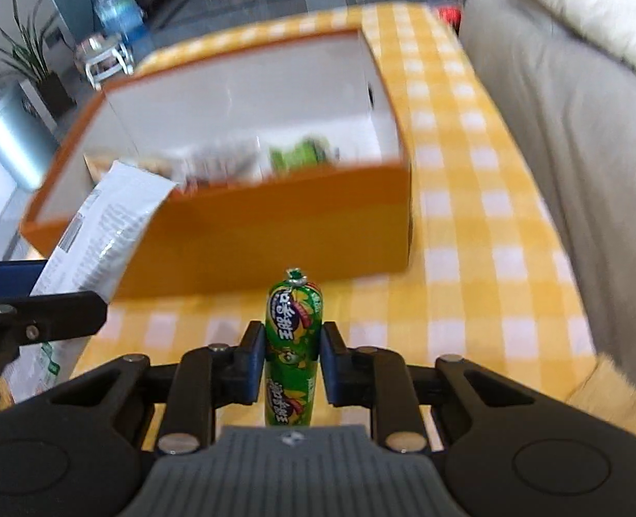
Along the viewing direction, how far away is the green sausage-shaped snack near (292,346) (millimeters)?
121 mm

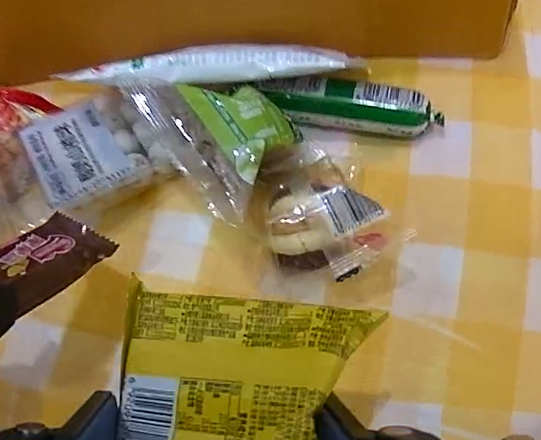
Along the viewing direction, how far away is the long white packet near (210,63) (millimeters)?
229 mm

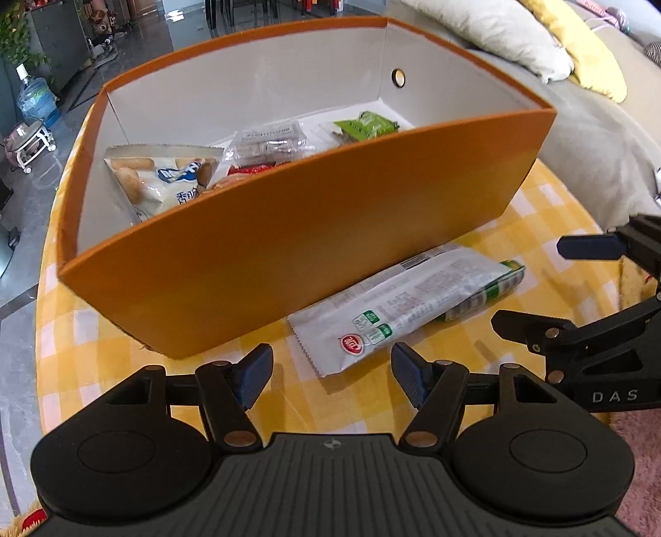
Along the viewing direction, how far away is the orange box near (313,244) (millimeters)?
143 mm

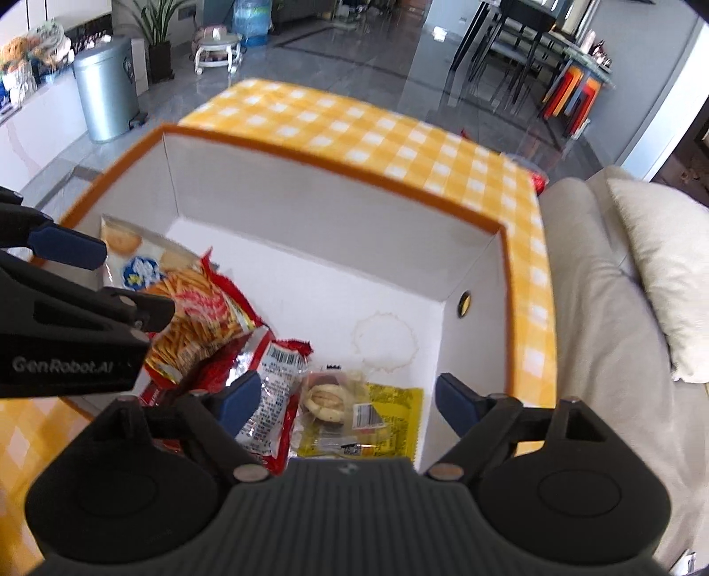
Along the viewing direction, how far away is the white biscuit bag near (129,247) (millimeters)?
204 mm

